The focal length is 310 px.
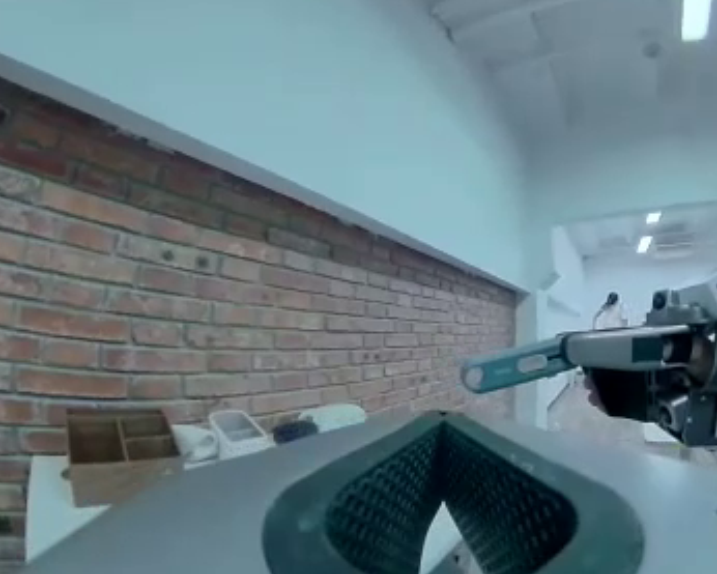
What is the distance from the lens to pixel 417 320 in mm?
1395

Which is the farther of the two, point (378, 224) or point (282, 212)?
point (378, 224)

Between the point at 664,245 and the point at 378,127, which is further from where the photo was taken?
the point at 664,245

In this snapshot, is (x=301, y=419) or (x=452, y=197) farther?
(x=452, y=197)

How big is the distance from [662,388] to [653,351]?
0.06 m

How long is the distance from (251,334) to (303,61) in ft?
2.53

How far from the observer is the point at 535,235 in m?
2.45

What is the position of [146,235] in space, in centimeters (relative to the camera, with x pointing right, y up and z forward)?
(-47.6, 10.6, 65.8)

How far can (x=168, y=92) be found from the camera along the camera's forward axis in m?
0.55

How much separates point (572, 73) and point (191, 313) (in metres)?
3.09

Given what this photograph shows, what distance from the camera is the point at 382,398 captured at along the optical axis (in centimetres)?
120.0

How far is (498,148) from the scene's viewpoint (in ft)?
6.58

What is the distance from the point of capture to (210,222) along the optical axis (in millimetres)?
764

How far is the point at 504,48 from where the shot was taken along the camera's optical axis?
68.76 inches

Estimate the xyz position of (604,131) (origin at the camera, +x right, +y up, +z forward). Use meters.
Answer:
(2.220, 1.462, 2.112)

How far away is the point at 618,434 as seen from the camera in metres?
2.24

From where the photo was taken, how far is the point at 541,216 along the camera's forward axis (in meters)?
2.44

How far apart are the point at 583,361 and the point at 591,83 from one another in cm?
311.9

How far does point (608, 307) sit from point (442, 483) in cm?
605.1

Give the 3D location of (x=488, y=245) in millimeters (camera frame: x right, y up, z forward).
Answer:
(761, 245, 1729)

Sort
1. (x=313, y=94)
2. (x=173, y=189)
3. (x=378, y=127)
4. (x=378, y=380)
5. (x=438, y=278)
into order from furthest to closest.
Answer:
(x=438, y=278)
(x=378, y=380)
(x=378, y=127)
(x=313, y=94)
(x=173, y=189)

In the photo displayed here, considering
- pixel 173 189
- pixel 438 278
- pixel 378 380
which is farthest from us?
pixel 438 278

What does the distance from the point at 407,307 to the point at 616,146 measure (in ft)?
8.36
